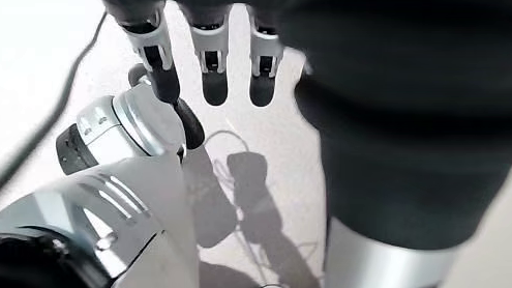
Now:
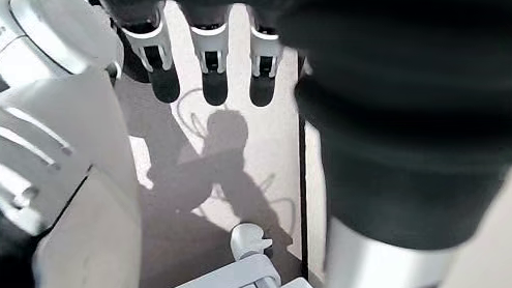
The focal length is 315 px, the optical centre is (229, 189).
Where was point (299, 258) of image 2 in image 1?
out of view
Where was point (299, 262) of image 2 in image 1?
out of view
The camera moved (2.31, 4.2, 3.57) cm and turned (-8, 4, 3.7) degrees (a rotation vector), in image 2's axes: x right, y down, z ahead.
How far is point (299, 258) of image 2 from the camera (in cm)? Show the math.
Match in image 1: out of view, so can't triangulate
Depth by eye: about 92.7 cm
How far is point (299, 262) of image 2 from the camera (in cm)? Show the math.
Match in image 1: out of view, so can't triangulate
Depth by eye: about 93.3 cm
